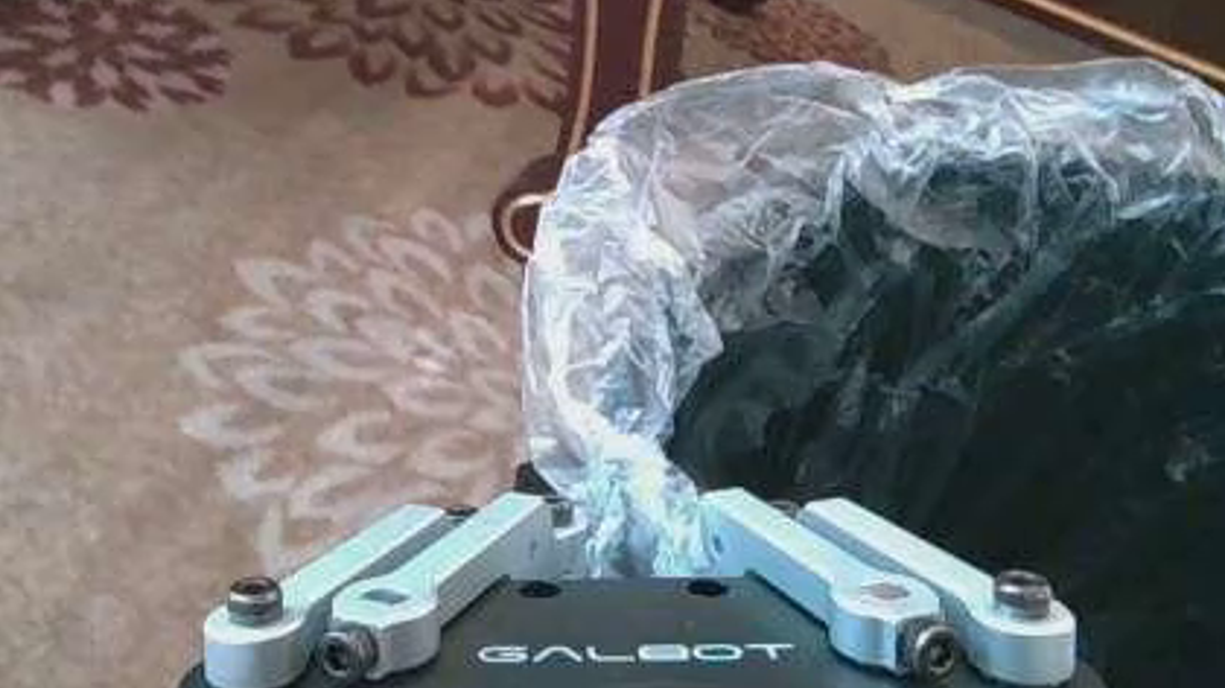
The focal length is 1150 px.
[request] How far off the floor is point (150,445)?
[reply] 0 mm
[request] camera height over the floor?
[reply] 483 mm
